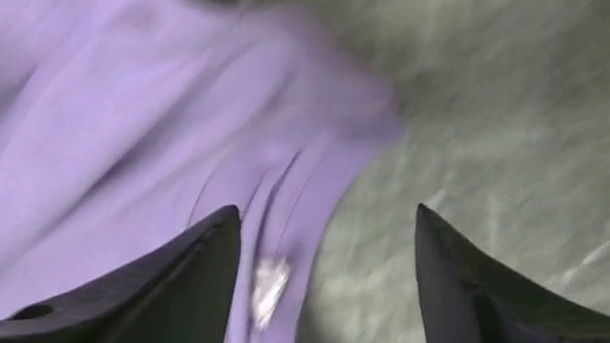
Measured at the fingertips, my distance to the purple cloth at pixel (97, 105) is 3.9 in.
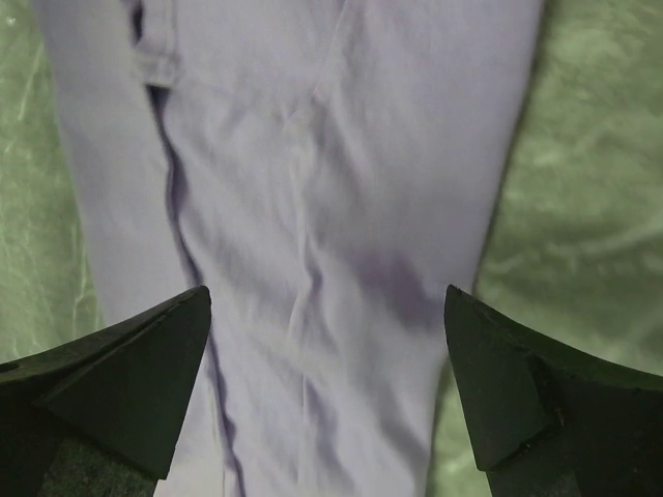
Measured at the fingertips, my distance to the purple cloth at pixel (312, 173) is 2.5 in.
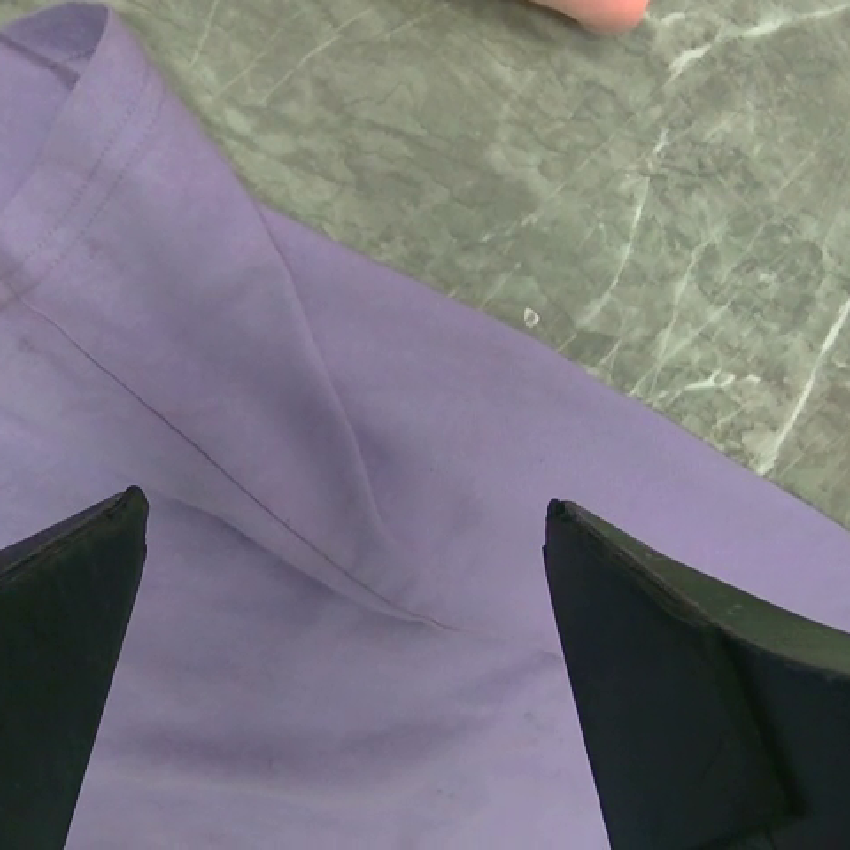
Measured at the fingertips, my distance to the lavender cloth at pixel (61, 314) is 4.8 in.
